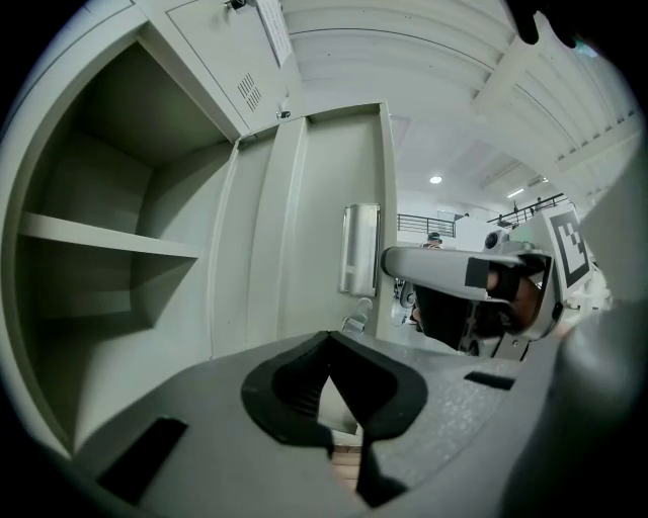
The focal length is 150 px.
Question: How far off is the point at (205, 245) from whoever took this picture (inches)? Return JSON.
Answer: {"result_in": 8.9}

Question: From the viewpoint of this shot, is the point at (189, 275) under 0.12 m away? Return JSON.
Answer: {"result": false}

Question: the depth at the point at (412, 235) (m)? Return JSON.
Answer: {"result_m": 6.547}

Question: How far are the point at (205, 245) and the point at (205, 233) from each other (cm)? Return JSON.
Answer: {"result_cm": 2.4}

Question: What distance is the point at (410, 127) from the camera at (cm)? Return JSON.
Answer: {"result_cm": 343.8}

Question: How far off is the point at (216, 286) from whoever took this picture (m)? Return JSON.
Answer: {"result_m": 0.210}

